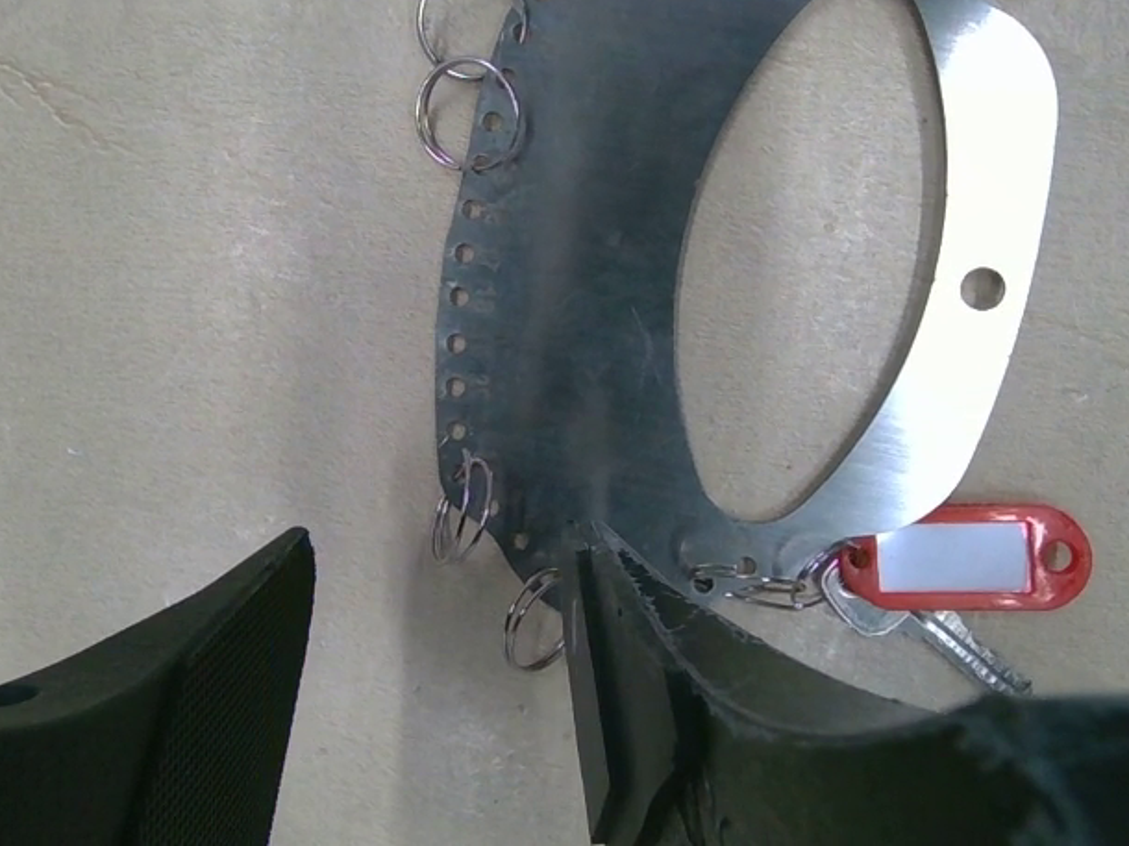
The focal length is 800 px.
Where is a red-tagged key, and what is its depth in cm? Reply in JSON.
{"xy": [987, 558], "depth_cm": 16.6}
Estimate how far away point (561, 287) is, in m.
0.173
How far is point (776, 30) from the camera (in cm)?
16.8
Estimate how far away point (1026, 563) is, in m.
0.166
